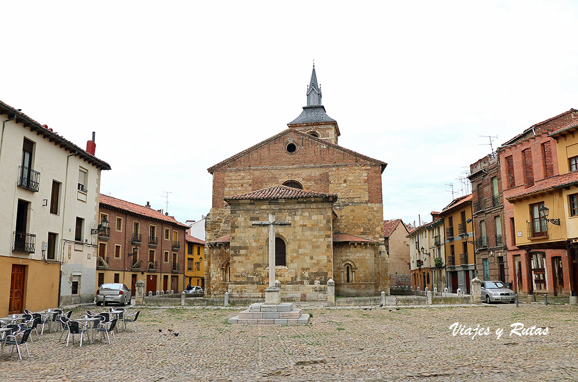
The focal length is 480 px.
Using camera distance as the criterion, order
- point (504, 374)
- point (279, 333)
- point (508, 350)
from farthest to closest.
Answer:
point (279, 333) → point (508, 350) → point (504, 374)

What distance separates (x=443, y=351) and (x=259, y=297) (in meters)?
16.1

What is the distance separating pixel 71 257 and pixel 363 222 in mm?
17589

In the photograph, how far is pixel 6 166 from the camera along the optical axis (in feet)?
57.3

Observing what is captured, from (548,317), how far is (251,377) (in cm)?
1258

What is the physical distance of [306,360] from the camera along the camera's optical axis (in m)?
9.07

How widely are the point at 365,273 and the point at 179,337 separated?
18361mm

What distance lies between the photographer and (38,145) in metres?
19.8

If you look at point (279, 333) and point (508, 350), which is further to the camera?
point (279, 333)

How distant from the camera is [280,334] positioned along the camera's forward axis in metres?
12.7

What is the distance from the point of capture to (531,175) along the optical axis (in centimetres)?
2734

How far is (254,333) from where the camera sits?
13.1 metres

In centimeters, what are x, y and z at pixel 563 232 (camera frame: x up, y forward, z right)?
(-190, 2205, 1251)

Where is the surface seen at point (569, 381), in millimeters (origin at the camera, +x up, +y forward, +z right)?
(-2718, 6914, 4004)

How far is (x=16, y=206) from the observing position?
18094mm

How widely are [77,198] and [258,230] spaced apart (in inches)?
360

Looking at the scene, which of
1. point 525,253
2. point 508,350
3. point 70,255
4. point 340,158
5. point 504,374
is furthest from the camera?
point 340,158

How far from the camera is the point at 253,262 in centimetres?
2558

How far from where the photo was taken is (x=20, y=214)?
746 inches

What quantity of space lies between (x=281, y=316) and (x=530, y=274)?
1572 cm

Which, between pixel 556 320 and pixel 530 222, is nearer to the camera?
pixel 556 320

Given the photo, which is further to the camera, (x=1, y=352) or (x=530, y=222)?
(x=530, y=222)

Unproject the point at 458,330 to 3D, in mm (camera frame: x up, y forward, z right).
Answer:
(-3779, 13117, 4598)
